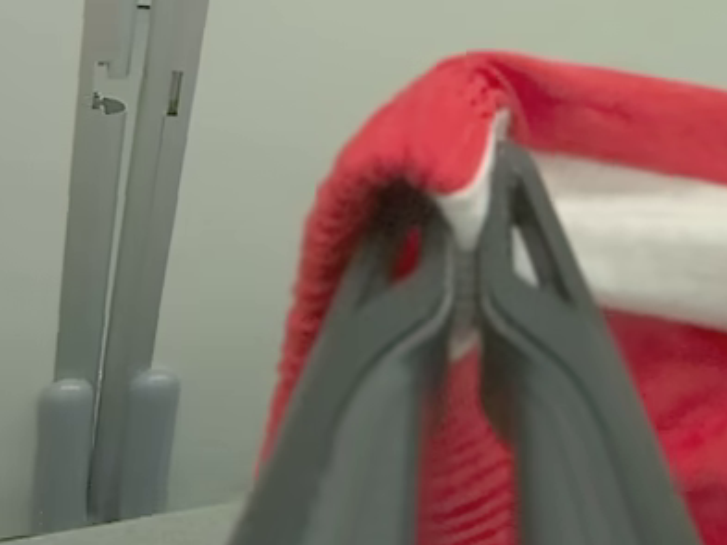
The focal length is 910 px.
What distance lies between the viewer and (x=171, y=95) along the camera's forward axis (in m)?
0.64

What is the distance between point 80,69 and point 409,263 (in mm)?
566

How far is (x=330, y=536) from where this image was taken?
0.208 ft

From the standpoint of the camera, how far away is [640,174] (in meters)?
0.11

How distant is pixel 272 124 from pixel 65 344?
232 mm

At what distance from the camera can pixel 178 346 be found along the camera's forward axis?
2.490ft

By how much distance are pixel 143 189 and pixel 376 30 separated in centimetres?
20.6

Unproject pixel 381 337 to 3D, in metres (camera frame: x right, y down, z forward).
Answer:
(0.002, 0.005, 0.076)

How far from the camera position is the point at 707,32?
768 mm

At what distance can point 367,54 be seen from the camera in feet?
2.18

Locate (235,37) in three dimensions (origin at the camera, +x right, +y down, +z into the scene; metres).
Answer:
(-0.089, -0.165, 0.625)

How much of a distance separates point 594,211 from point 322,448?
0.05 m

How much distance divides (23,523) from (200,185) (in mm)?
330

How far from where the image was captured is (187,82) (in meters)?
0.63

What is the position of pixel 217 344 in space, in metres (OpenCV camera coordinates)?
(-0.118, 0.056, 0.772)

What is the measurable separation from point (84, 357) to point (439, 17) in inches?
14.95

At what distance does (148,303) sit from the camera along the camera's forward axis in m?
0.73

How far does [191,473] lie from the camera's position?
842 mm
